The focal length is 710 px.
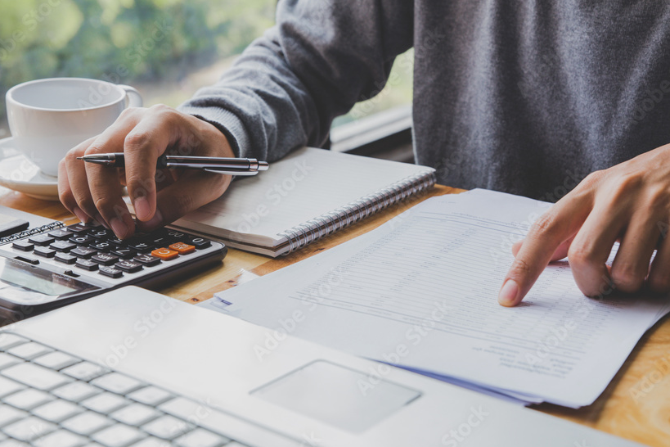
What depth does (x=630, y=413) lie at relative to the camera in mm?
422

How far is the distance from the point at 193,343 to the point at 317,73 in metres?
0.65

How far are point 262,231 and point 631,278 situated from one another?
12.7 inches

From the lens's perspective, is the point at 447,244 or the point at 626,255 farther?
the point at 447,244

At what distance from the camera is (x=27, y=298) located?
0.51 metres

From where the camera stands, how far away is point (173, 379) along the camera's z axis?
403 millimetres

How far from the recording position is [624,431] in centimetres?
40

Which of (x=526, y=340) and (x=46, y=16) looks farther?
(x=46, y=16)

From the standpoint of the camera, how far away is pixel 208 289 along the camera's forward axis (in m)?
0.58

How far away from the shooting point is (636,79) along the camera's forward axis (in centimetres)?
89

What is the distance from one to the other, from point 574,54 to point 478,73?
0.15 m

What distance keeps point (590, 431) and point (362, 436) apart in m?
0.12

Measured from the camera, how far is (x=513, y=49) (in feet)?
3.33

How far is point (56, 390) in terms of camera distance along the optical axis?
386mm

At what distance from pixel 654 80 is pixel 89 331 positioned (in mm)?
745

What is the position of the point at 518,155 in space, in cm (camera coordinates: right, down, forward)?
(27, -10, 104)

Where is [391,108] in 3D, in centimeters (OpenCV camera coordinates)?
(16, -33, 200)

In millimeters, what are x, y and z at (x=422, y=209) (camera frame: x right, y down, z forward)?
(93, -14, 747)

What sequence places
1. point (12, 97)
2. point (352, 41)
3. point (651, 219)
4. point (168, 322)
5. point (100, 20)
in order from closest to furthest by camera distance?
point (168, 322), point (651, 219), point (12, 97), point (352, 41), point (100, 20)

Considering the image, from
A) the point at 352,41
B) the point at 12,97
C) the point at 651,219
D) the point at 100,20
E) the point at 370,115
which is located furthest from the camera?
the point at 370,115

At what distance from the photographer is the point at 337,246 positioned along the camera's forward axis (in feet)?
2.18

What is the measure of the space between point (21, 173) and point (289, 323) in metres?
0.45

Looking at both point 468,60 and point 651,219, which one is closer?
point 651,219
